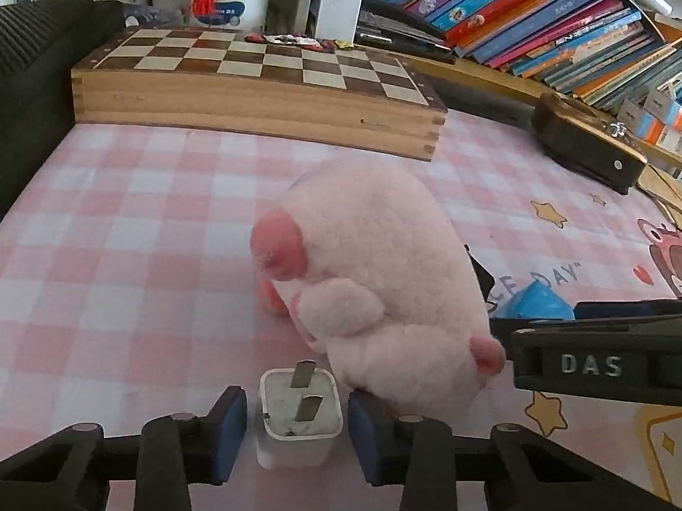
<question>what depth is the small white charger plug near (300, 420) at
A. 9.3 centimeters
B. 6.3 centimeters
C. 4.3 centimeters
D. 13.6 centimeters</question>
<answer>D</answer>
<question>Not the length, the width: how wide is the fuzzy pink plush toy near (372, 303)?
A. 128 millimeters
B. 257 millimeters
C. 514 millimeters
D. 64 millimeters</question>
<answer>D</answer>
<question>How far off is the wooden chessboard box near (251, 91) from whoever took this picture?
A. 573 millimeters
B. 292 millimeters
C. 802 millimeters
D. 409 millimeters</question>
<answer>B</answer>
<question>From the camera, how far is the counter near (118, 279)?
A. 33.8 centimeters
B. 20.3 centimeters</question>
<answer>B</answer>
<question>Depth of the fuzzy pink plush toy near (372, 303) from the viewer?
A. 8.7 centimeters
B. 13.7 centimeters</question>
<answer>B</answer>
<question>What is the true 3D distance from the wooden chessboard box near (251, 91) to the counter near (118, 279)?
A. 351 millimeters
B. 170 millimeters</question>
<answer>B</answer>
